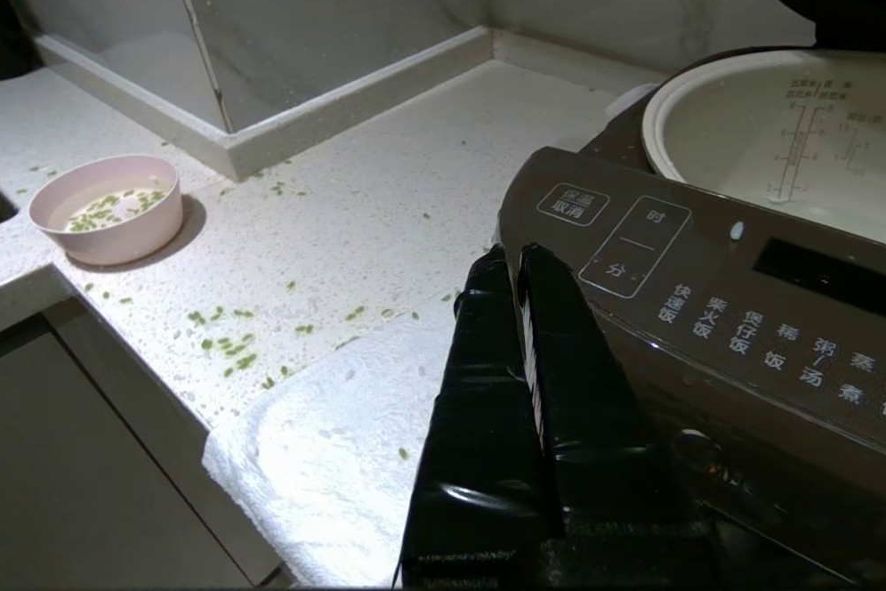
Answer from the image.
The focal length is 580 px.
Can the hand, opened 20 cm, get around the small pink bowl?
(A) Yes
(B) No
(A)

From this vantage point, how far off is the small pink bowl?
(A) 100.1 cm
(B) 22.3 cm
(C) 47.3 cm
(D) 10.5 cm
(C)

